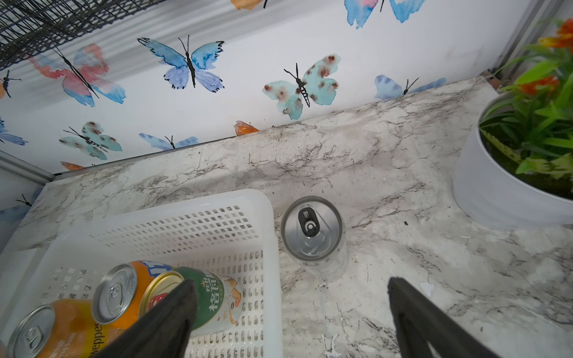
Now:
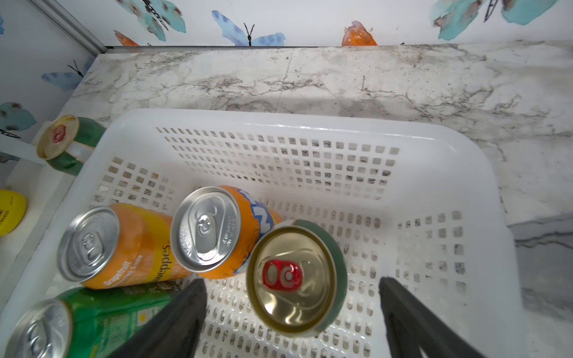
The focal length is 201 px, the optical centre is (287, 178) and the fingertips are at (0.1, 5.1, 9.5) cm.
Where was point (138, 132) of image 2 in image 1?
[75, 242]
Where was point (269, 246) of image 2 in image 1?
[154, 289]
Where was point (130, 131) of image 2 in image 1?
[68, 244]
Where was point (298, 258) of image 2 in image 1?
[169, 289]
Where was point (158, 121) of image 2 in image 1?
[89, 230]
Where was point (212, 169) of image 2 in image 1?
[141, 252]
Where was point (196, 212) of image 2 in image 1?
[110, 285]
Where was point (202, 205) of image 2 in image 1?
[115, 279]
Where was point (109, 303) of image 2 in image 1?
out of view
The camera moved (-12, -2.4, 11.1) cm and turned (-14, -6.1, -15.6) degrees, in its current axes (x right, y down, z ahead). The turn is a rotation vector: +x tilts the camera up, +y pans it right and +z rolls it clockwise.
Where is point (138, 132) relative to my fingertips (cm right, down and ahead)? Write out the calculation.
Match in image 1: (75, 242)
Lens distortion: small, but non-square pixels can throw off triangulation
Estimated depth ≈ 21.5 cm
Right of the camera ≈ -16.0 cm
Down from the camera ≈ -4.5 cm
Offset = (right, down, depth) - fingertips = (-16.0, -4.5, 21.5) - (0.1, 5.1, 9.5) = (-16.1, -9.6, 12.0) cm
Between the fingers? no
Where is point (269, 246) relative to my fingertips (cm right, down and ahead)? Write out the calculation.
Match in image 1: (154, 289)
Lens distortion: small
With the camera's turn undone = (154, 289) rotated by (14, 6.1, 15.6) degrees = (176, 197)
Shift in x = 176 - 269 = -93 px
Pixels from centre = 176 - 287 = -111 px
Depth = (focal length · move right - pixels from centre · move ahead) / shift = (201 · (-12) - (-111) · 11.1) / (-93) = (-2412 - (-1232.1)) / (-93) = -1179.9 / (-93) = 12.7 cm
Right of the camera ≈ -1.1 cm
Down from the camera ≈ 4.0 cm
Offset = (right, down, depth) - fingertips = (-1.1, 4.0, 12.7) - (0.1, 5.1, 9.5) = (-1.2, -1.1, 3.2) cm
Between the fingers? no
